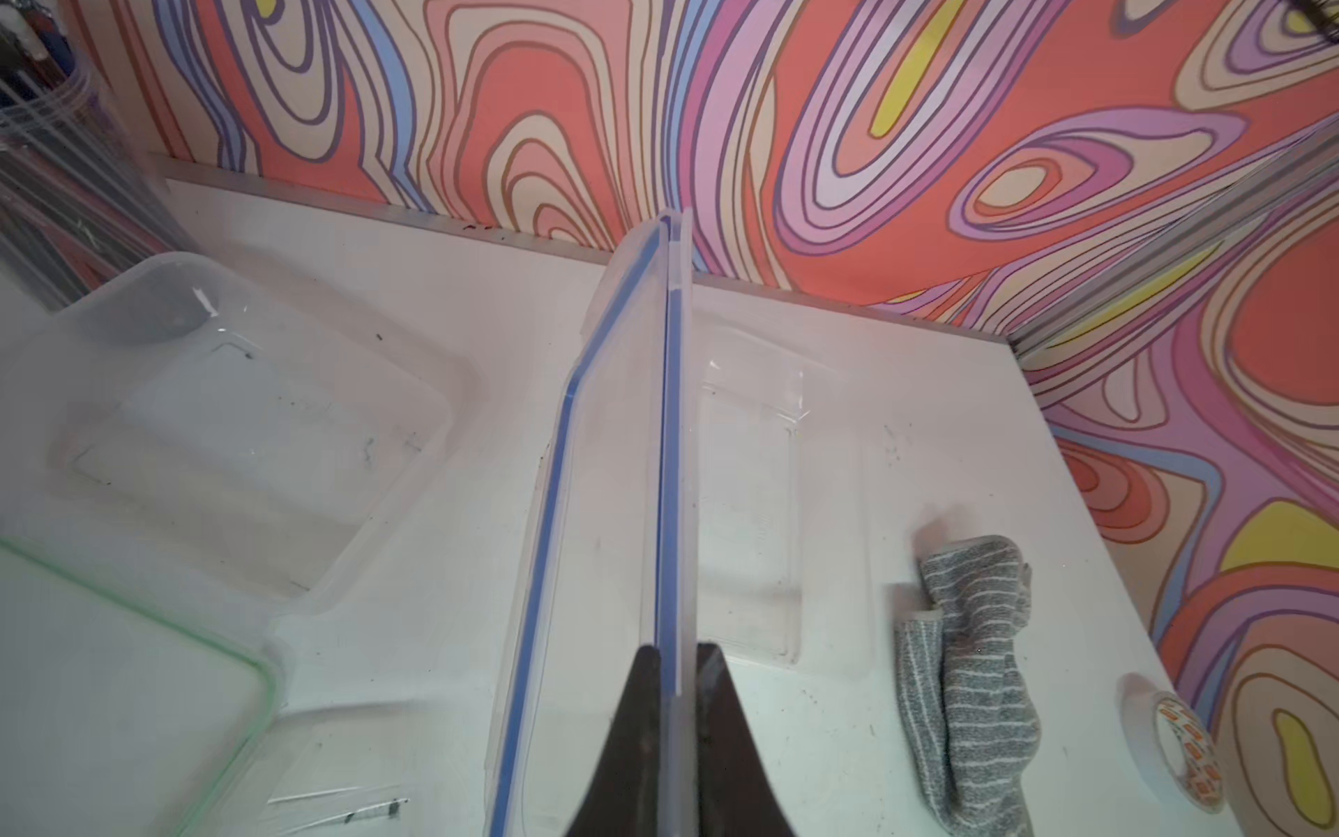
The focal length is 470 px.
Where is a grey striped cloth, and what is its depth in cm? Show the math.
Pixel: (969, 716)
Edges: (898, 693), (1023, 685)
Apparent span = √((1023 - 898)² + (693 - 685)²) = 125 px
Physical span ≈ 10.0 cm
Depth = focal length × physical span / apparent span = 470 × 10.0 / 125 = 37.6 cm
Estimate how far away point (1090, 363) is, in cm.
66.9
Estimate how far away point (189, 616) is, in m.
0.26
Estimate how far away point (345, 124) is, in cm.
37.9
